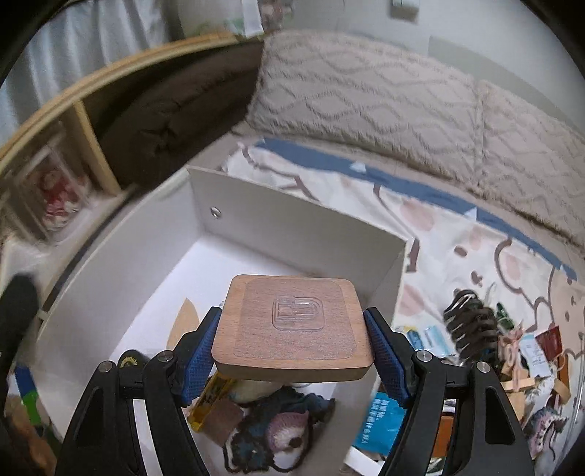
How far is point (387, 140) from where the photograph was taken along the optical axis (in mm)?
462

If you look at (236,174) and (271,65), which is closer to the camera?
(236,174)

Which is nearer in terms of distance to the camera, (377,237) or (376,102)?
(377,237)

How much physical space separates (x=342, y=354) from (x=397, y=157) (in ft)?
1.72

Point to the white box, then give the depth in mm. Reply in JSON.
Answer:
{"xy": [255, 234], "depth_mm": 280}

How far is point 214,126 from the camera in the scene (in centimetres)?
48.6

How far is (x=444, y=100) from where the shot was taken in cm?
38.9

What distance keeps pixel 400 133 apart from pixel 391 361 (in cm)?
54.1

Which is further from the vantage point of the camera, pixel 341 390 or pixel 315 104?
pixel 315 104

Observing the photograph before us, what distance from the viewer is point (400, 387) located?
6.3 cm

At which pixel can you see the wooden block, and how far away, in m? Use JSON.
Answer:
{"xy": [292, 325], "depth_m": 0.102}

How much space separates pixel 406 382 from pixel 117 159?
1.793ft

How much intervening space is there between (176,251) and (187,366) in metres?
0.25

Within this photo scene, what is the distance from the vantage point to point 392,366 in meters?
0.07

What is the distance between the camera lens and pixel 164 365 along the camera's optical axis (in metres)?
0.06

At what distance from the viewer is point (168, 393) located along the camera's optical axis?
0.05 metres

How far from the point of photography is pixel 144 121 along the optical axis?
12.16 inches

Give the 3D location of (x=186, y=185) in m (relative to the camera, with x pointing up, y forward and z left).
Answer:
(0.083, 0.251, 0.135)

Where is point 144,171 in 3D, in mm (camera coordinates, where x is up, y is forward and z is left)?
(162, 360, 301)
